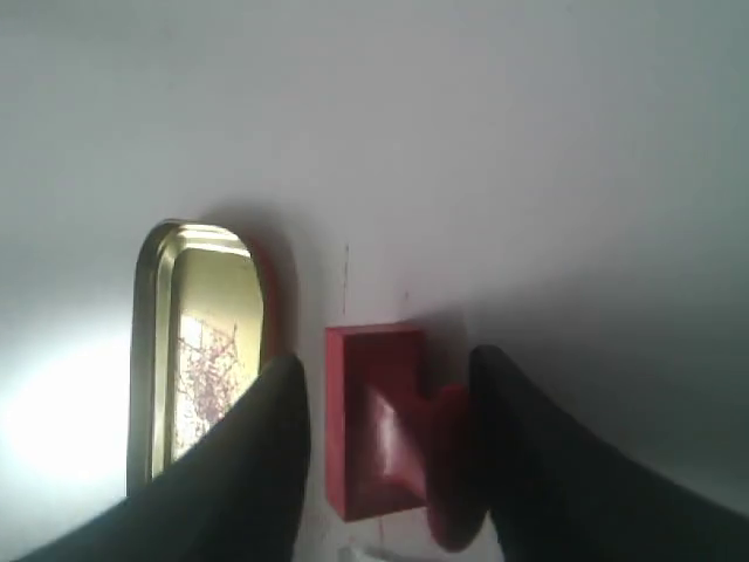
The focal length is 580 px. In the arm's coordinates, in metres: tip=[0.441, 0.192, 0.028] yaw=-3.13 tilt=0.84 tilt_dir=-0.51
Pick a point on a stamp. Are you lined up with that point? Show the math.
Stamp: pixel (380, 422)
Where the gripper would land if lowered straight down: (371, 408)
Offset right in the picture ≈ 0.003 m
Offset up in the picture ≈ -0.002 m
Picture right, in the arm's axes = (cos(yaw), sin(yaw)) = (cos(-3.13), sin(-3.13)) = (-1.000, -0.012)
Picture up, in the arm's axes = (-sin(yaw), cos(yaw)) = (0.012, -1.000)
Move = offset right × picture right + offset up × picture up = 0.003 × (-1.000, -0.012) + (-0.002) × (0.012, -1.000) = (-0.003, 0.002) m
New position = tip + move = (0.441, 0.192) + (-0.003, 0.002) = (0.438, 0.194) m
Length of the move = √((-0.003)² + 0.002²) = 0.004 m
Lined up (within 0.02 m)? 0.004 < 0.02, so yes
